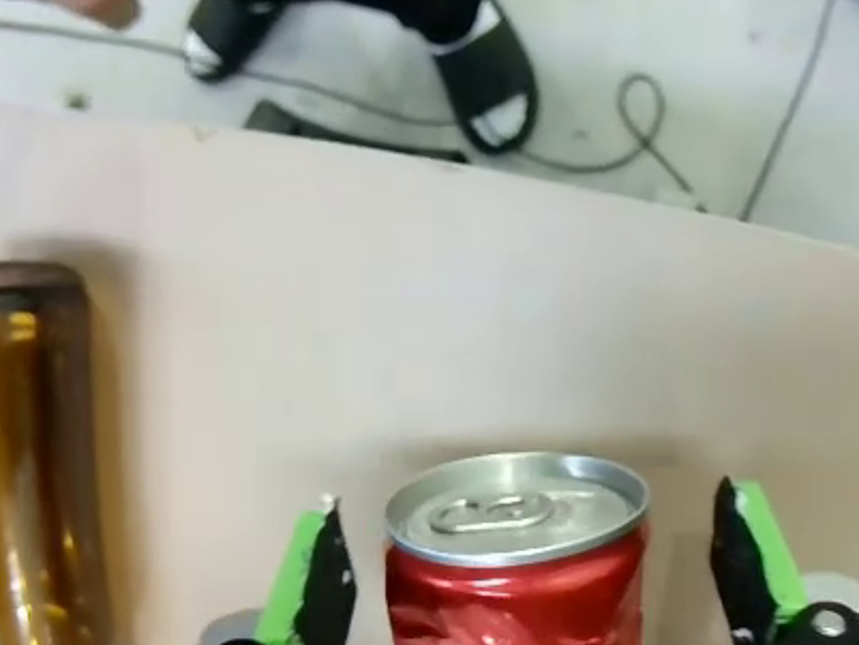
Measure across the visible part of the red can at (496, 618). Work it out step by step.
Real size ≈ 4.9 cm
Endpoints: (388, 618), (641, 618)
Size in pixels = 641 - 388 = 253 px
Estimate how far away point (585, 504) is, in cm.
14.6
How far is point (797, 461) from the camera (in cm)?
15.5
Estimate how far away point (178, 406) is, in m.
0.194
